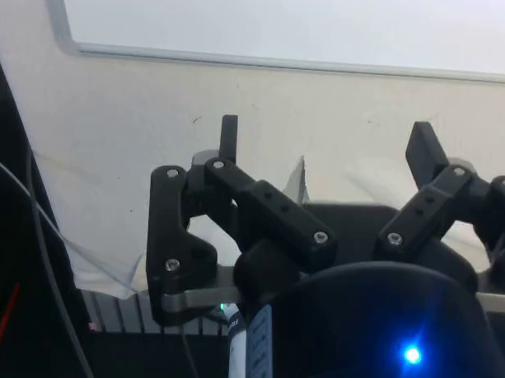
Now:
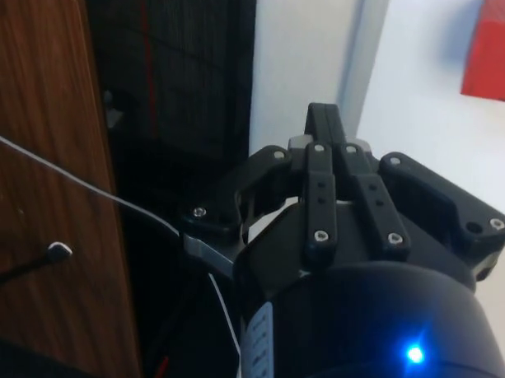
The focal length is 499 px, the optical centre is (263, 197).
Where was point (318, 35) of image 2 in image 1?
out of view
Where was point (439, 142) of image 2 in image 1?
out of view
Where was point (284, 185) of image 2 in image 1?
moved
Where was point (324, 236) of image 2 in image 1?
moved
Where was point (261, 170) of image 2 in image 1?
moved
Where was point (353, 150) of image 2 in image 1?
moved
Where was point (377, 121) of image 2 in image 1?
out of view
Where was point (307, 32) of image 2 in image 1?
out of view
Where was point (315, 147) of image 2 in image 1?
moved
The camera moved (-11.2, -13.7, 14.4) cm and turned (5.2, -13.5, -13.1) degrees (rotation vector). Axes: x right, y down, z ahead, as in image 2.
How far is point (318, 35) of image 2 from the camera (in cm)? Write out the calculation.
In image 1: out of view, so can't triangulate
Depth ≈ 39.2 cm
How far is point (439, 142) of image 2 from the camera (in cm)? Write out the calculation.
In image 1: out of view, so can't triangulate
Depth ≈ 41.0 cm
